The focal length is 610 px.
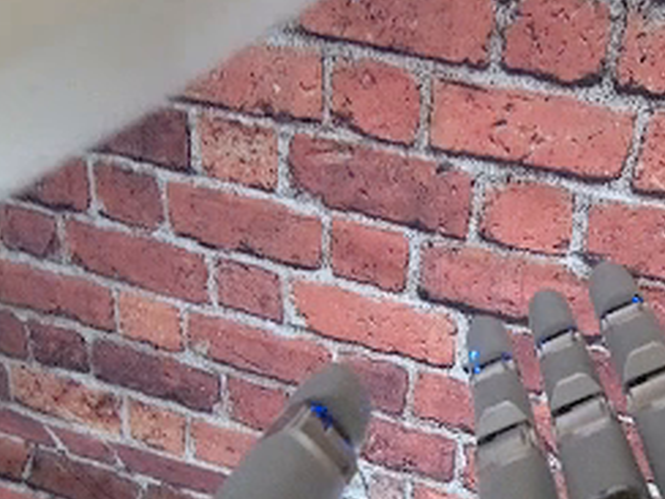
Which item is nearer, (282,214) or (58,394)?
(282,214)

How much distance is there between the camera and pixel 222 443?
81.0cm

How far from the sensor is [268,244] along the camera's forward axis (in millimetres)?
690

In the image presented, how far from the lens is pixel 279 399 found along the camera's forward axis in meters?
0.745

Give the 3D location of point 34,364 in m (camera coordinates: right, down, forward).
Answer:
(-0.369, 0.148, 0.937)

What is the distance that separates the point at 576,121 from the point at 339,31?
22.4cm

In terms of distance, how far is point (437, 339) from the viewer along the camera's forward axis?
0.617 metres

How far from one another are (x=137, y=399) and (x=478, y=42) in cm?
59.5

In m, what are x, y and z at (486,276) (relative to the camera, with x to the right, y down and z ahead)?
(0.146, 0.022, 0.574)

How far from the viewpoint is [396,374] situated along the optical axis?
0.653 metres

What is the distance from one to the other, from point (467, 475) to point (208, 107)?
0.435 meters

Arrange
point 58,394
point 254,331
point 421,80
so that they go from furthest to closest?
point 58,394 > point 254,331 > point 421,80

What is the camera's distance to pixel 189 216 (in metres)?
0.734

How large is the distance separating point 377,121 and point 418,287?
0.147 metres

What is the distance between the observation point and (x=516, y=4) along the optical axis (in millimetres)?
511

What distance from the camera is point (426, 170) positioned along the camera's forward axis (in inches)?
22.90

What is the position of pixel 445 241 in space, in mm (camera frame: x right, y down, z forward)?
(109, -8, 588)

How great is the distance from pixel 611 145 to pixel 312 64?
0.282 m

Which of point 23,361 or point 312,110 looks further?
point 23,361

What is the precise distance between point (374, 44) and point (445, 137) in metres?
0.094

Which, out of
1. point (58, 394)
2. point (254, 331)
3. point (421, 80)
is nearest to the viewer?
point (421, 80)

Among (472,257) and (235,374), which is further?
(235,374)

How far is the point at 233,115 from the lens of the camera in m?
0.674
